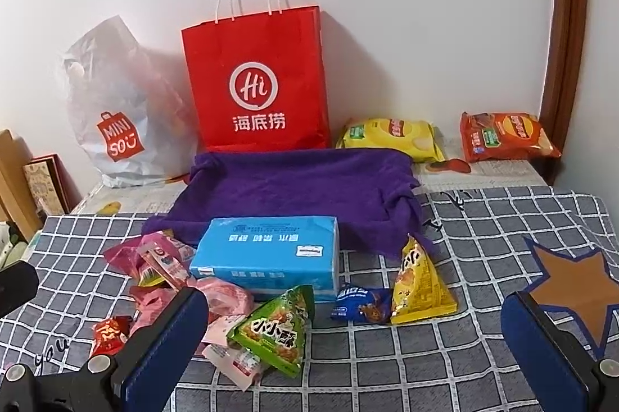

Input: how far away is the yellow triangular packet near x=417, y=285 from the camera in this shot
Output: Somewhere near 33.1 centimetres.
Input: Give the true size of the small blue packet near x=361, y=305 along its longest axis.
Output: Maybe 5.7 centimetres.
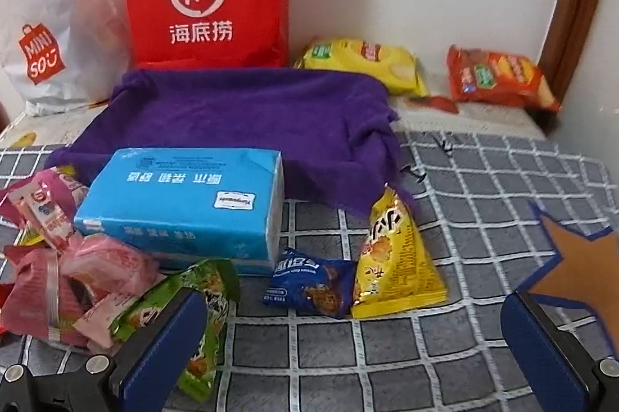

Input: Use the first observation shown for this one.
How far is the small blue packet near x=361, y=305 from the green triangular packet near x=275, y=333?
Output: Around 9.8 centimetres.
